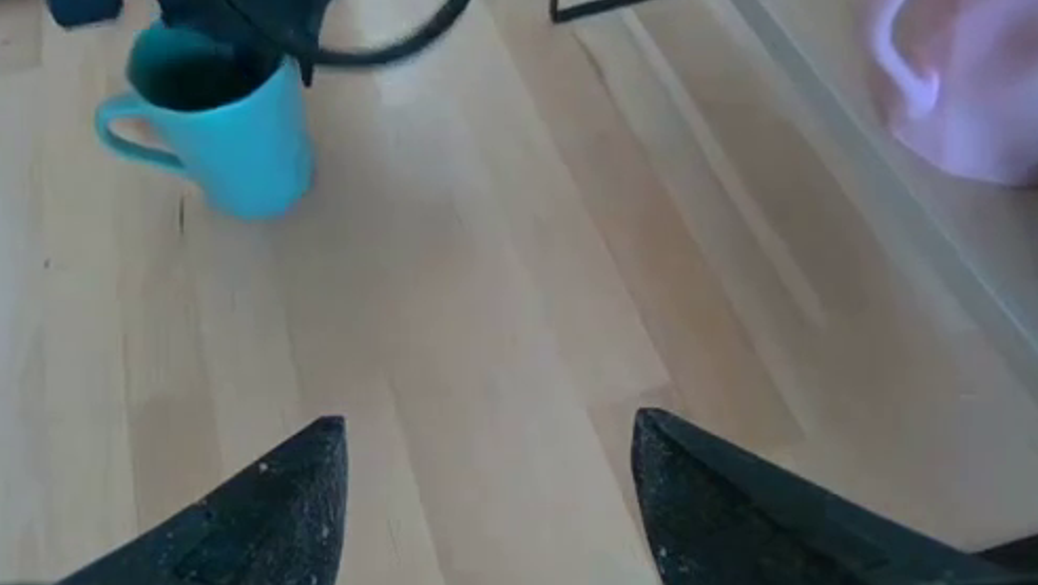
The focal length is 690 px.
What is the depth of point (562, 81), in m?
0.454
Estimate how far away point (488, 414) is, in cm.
35.4
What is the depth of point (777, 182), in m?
0.401
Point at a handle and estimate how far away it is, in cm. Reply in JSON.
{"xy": [146, 155], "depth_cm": 43.1}
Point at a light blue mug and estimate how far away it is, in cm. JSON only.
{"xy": [258, 176], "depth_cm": 39.6}
